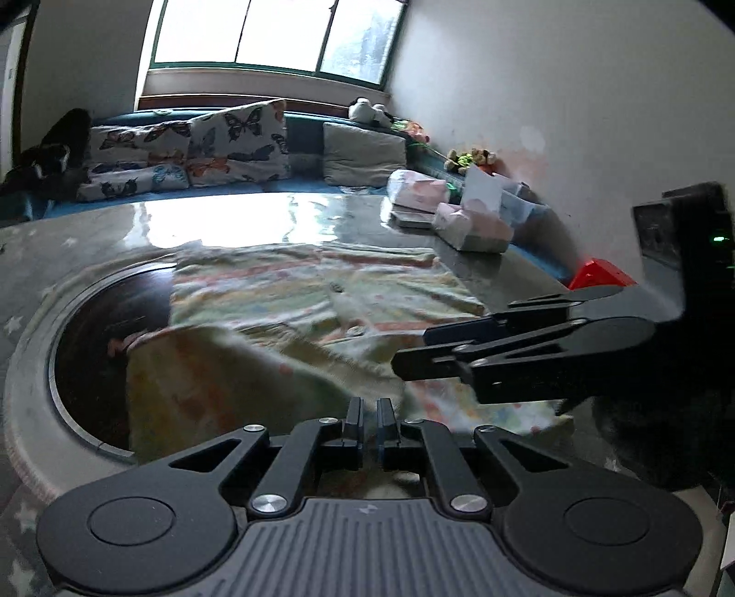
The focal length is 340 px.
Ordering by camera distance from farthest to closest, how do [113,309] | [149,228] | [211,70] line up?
1. [211,70]
2. [149,228]
3. [113,309]

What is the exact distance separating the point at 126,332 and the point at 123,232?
212 mm

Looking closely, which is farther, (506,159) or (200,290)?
(506,159)

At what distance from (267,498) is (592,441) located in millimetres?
311

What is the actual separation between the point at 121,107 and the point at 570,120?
2540 millimetres

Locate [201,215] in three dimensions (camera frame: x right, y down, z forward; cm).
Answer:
(-24.7, -15.8, 44.0)

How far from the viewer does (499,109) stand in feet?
5.96

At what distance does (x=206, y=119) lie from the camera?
4.654 ft

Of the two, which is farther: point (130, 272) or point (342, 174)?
point (342, 174)

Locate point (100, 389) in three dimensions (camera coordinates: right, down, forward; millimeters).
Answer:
(-198, 49, 190)

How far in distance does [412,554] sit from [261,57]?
119.85 inches

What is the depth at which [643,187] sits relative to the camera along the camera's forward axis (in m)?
1.20

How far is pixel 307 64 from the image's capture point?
7.296 feet

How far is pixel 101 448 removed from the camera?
15.7 centimetres

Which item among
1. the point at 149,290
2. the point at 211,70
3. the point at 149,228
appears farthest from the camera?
the point at 211,70

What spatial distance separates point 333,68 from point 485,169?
167.9 cm

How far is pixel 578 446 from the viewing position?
0.819 ft

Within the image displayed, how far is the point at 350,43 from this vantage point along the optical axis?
2.25 m

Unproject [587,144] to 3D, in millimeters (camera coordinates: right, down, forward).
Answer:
(1199, -984, 1403)

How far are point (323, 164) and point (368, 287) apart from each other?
1.84 metres

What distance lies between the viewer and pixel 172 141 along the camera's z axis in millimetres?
1355

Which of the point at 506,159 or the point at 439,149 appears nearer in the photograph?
the point at 506,159

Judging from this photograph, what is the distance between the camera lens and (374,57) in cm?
243.5
